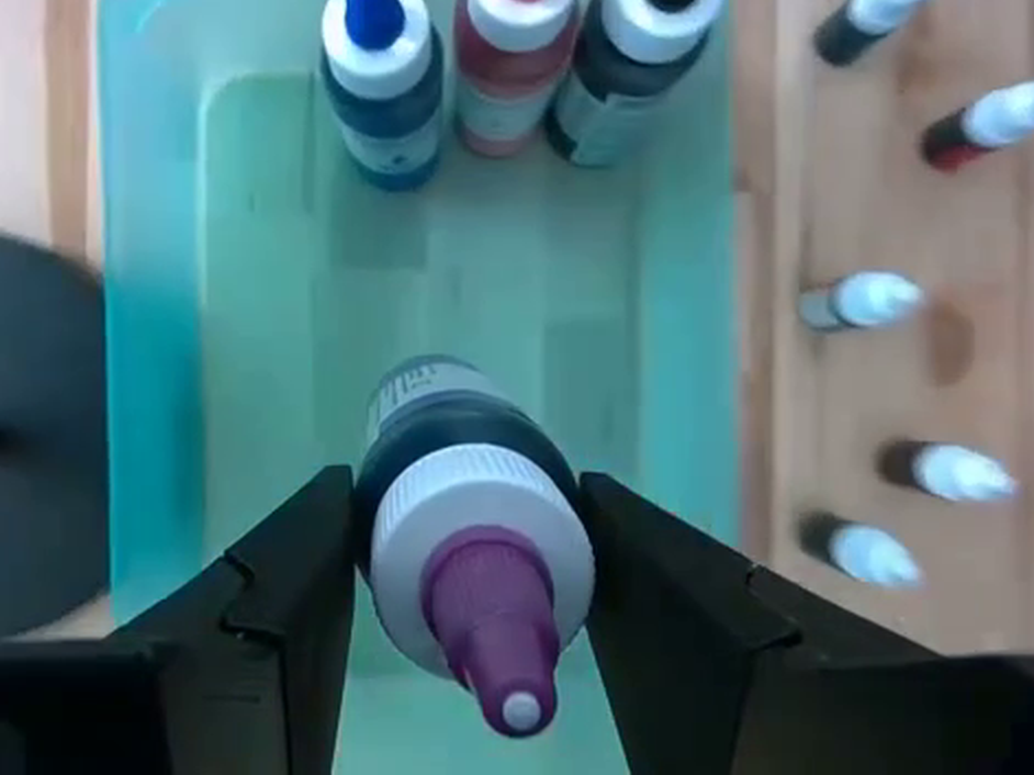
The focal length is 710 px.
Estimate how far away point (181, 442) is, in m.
0.27
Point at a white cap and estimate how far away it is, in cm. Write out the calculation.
Pixel: (655, 36)
Endpoints: (604, 24), (710, 24)
Apparent size = 710 − 604 = 106 px
Physical size ≈ 2.6 cm
Distance from the camera = focal length × physical size ÷ apparent size = 710 × 2.6 ÷ 106 = 17.4 cm
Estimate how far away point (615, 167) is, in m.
0.27
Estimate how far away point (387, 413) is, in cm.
12.3
